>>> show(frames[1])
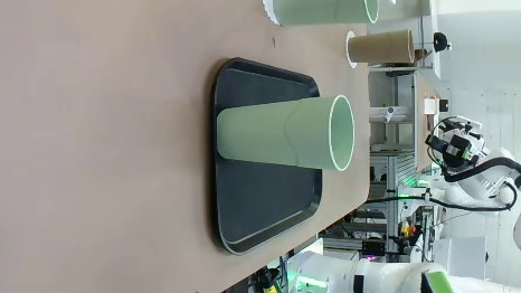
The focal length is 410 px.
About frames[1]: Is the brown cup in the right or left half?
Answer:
Right
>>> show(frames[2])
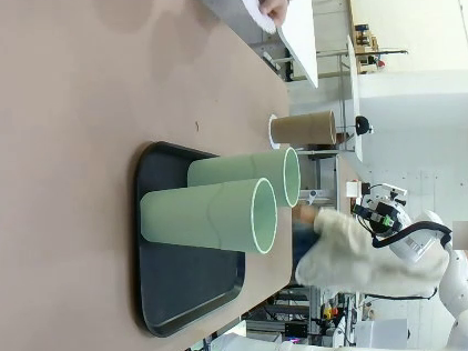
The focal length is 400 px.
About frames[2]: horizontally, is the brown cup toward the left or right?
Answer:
Right
